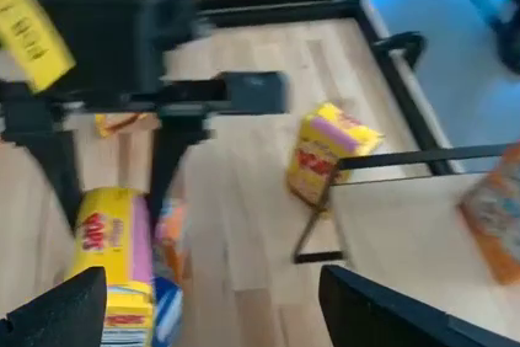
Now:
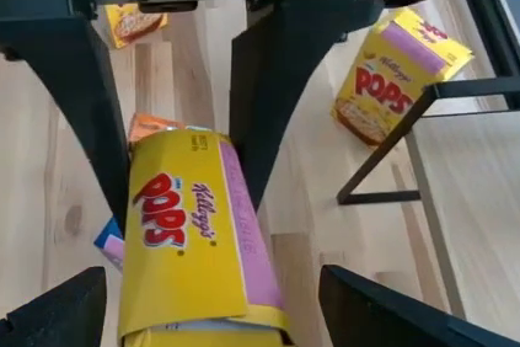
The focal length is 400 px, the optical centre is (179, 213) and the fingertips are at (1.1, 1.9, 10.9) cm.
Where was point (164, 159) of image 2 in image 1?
[99, 203]
